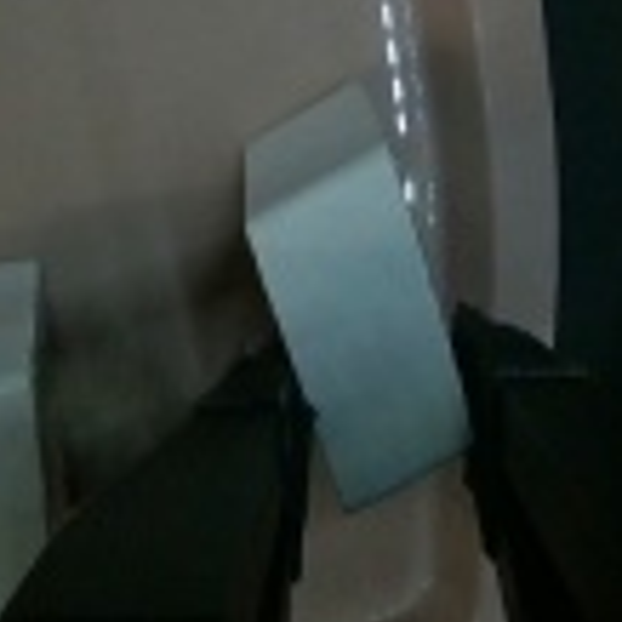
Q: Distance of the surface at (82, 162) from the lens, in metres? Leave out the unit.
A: 0.16
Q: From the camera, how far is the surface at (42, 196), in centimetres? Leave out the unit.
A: 16
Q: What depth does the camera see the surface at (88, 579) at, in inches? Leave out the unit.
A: 3
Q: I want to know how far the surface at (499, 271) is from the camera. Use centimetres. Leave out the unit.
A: 17
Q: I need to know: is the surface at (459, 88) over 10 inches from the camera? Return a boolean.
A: False
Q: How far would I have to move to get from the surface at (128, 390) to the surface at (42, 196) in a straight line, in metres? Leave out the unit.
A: 0.03
